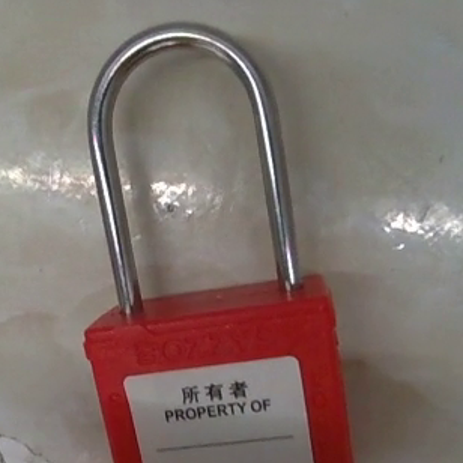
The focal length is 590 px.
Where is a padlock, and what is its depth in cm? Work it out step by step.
Pixel: (218, 381)
Endpoints: (105, 315), (327, 285)
Size in pixels = √((327 − 105)² + (315 − 285)²) = 224 px
Physical size ≈ 3.7 cm
Distance from the camera = focal length × physical size ÷ size in pixels = 590 × 3.7 ÷ 224 = 9.7 cm
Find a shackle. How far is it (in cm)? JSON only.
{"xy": [161, 38], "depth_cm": 9.1}
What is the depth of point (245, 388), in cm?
8.9
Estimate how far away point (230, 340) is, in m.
0.088
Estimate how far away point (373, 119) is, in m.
0.097
